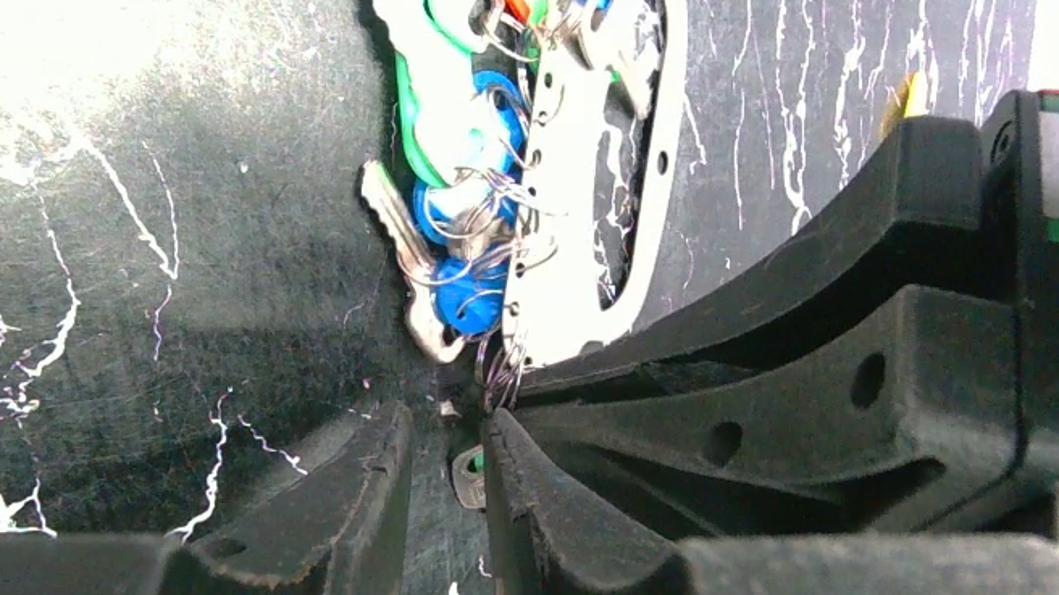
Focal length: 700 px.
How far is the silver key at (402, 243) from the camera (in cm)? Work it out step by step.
Actual size ≈ 5.4 cm
Edges: (372, 160), (445, 361)
Size in pixels = √((445 − 372)² + (361 − 160)²) = 214 px
Distance from the camera = focal length × actual size ÷ size in pixels = 700 × 5.4 ÷ 214 = 17.7 cm
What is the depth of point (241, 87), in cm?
14.1
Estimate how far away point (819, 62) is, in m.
0.302
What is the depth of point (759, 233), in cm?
28.9
